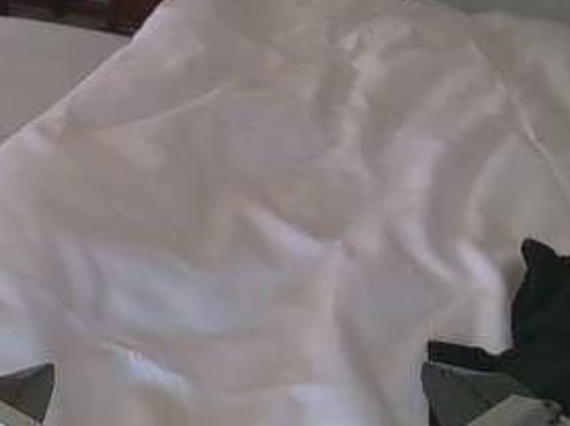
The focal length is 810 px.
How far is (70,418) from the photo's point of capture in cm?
37.6

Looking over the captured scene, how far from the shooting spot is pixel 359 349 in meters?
0.480

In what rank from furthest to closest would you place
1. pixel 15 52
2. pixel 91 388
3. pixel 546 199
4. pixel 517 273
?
1. pixel 15 52
2. pixel 546 199
3. pixel 517 273
4. pixel 91 388

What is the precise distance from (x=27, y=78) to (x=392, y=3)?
658 millimetres

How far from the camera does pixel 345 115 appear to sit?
2.847ft

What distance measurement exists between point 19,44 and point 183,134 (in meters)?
0.948

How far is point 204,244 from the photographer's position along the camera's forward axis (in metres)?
0.541

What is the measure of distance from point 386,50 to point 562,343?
29.20 inches

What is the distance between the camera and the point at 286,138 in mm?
772

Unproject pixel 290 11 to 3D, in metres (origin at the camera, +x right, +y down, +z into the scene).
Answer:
(0.006, -0.336, 1.348)

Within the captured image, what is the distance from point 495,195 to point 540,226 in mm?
54

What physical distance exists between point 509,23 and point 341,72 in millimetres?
653

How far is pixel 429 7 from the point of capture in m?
1.526

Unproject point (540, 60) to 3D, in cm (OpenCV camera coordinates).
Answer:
(38.8, -23.5, 128.5)

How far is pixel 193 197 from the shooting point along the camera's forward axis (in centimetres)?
59.5

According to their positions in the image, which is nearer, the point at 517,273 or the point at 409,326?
the point at 409,326

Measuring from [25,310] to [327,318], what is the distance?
0.185m

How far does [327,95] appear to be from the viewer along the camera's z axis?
0.916 metres

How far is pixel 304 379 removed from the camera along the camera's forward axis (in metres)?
0.445

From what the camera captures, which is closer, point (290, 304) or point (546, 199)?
point (290, 304)

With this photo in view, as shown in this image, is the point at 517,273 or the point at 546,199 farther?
the point at 546,199

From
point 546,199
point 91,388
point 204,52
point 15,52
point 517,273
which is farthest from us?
point 15,52

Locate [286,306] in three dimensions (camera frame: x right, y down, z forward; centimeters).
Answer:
(0.0, 5.9, 51.7)
